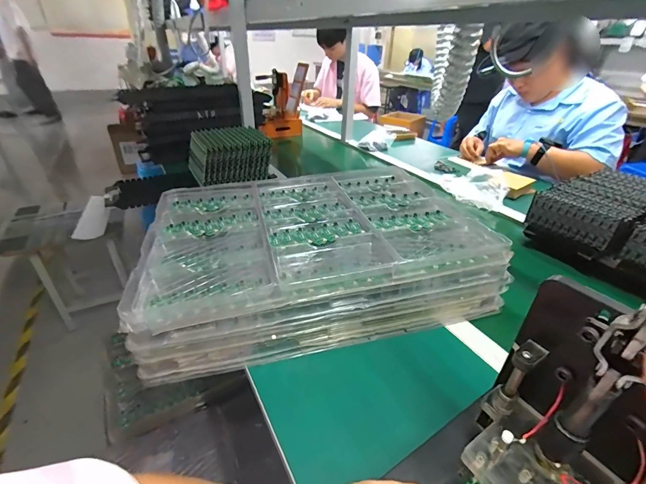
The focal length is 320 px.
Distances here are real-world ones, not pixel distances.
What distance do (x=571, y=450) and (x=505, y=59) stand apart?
124.1cm

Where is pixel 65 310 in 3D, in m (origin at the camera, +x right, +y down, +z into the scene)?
(-1.120, 0.300, 1.409)

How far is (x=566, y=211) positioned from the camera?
2.256 ft

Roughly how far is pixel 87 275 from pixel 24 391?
1.807 ft

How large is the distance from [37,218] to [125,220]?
19.36 inches

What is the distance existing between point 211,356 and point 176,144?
912mm

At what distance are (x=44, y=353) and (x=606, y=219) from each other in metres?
2.085

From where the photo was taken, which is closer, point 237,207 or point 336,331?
point 336,331

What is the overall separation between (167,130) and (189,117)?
89 millimetres

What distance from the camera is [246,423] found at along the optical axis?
864 mm

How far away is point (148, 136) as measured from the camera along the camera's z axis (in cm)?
110.1

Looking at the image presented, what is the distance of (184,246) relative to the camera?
0.534 meters

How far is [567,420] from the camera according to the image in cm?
21.0

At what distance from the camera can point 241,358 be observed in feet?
1.439

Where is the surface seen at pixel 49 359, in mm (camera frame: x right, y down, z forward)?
(-1262, 543, 1491)

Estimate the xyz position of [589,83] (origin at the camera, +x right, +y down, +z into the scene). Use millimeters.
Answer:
(863, -512, 1046)

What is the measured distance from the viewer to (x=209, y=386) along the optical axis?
93.6 cm

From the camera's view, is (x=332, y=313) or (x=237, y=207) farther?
(x=237, y=207)

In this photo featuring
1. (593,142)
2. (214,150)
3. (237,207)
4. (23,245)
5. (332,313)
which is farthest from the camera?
(23,245)

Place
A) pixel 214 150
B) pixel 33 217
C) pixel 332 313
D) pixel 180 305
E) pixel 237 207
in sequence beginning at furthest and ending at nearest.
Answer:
pixel 33 217 → pixel 214 150 → pixel 237 207 → pixel 332 313 → pixel 180 305

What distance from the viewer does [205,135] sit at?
103.3 cm

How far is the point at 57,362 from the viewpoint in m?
1.503
